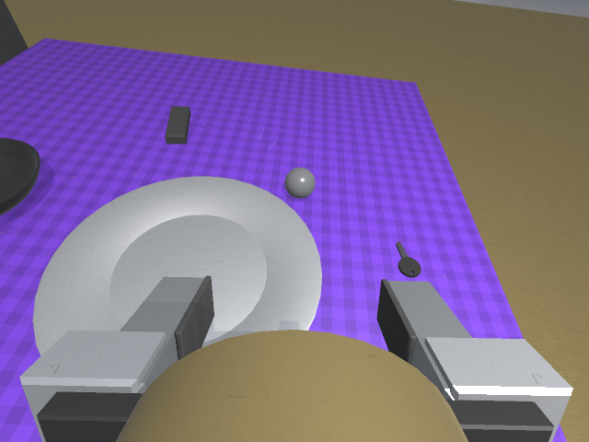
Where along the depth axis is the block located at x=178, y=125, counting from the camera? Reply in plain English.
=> Depth: 47.0 cm.
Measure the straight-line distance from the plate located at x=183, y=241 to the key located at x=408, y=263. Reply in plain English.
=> Around 25.4 cm.
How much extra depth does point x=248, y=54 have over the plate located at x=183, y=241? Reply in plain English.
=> Approximately 189.9 cm.
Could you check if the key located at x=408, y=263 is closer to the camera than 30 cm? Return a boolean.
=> false
